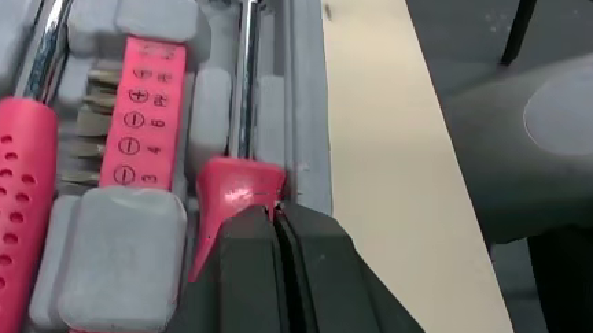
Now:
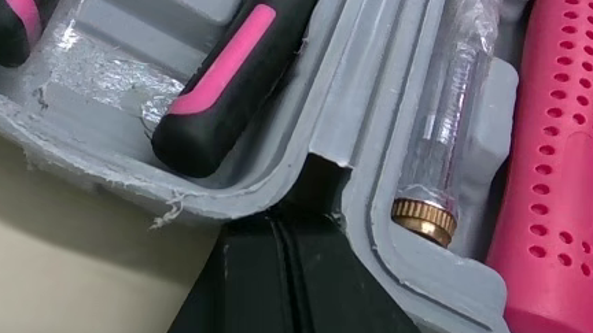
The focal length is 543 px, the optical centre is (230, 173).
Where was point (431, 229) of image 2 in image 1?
out of view
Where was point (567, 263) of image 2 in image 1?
out of view
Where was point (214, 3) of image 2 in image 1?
out of view
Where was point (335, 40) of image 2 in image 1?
out of view
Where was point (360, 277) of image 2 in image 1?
on the gripper
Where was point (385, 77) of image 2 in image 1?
out of view
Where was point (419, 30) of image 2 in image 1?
out of view
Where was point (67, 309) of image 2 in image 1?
out of view
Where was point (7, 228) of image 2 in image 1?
out of view
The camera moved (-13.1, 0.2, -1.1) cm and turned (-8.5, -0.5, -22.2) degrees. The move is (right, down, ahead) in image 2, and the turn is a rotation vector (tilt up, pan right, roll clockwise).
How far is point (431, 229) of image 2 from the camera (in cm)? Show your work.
Match in image 1: out of view, so can't triangulate
Estimated depth ≈ 9.5 cm
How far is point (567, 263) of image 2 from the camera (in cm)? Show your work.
Match in image 1: out of view, so can't triangulate
Estimated depth ≈ 10.0 cm
